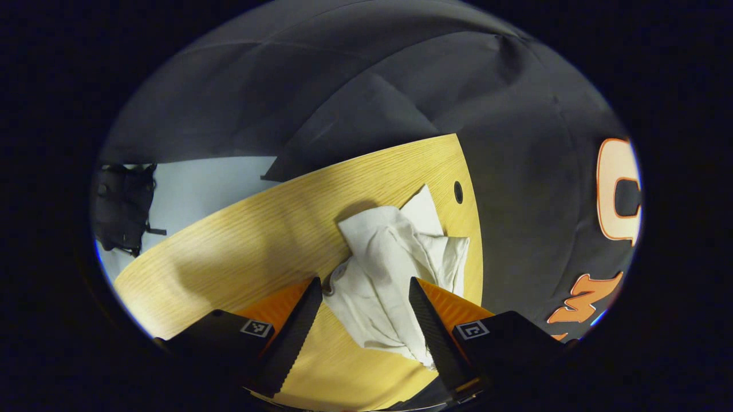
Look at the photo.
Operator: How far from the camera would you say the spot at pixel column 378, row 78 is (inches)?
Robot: 12.2
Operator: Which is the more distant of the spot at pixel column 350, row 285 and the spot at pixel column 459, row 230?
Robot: spot at pixel column 459, row 230
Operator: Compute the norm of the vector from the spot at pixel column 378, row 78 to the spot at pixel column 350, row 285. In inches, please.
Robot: 17.5
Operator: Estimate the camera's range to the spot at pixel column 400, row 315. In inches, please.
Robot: 6.9
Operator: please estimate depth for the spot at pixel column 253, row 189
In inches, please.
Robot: 23.3
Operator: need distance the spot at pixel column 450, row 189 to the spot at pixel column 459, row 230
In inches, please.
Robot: 4.8
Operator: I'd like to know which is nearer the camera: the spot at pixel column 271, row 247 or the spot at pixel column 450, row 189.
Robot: spot at pixel column 271, row 247
